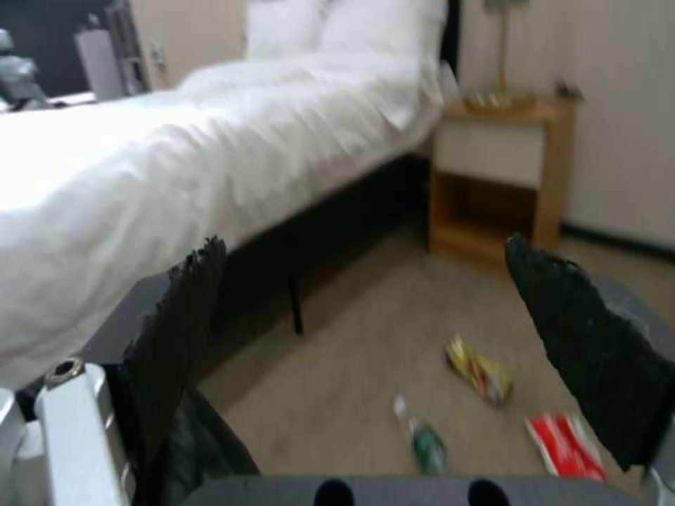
### Would pixel (446, 204) be more than 300 cm from the camera in this shot?
(a) Yes
(b) No
b

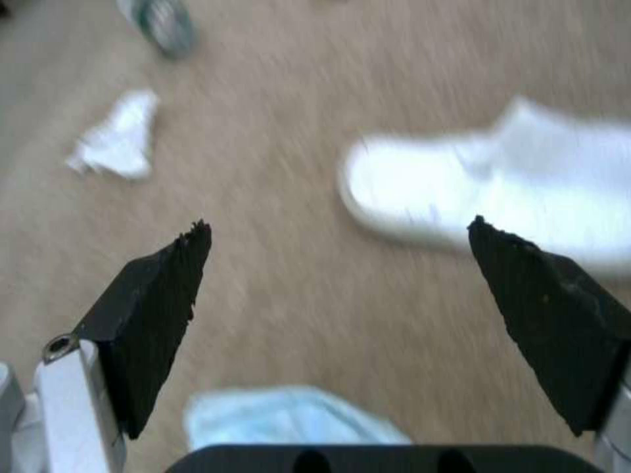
### Would the white tissue at (119, 140) be more than 75 cm from the camera in this shot?
(a) No
(b) Yes
a

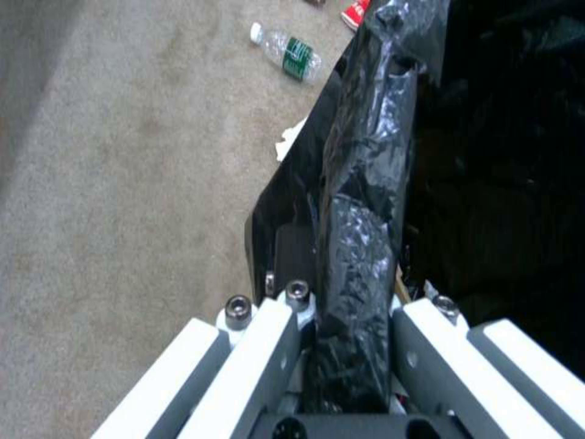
### Would the small bottle at (286, 52) be more than 100 cm from the camera in this shot?
(a) No
(b) Yes
a

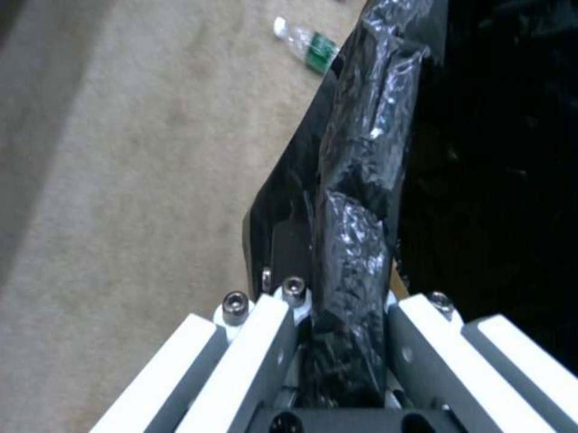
### Would the small bottle at (307, 42) be more than 110 cm from the camera in this shot?
(a) Yes
(b) No
b

